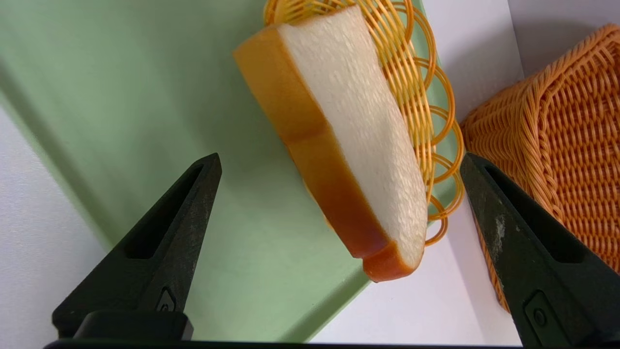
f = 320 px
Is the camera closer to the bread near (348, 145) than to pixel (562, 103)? Yes.
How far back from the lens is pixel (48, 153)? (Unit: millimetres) Its depth is about 140 millimetres.
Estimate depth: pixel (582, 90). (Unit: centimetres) The camera is 31.4 centimetres from pixel (582, 90).
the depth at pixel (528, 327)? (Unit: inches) I'd estimate 3.1 inches.
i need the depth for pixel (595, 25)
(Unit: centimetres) I'd estimate 29.7 centimetres.
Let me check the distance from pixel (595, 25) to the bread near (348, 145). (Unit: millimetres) I get 336 millimetres.
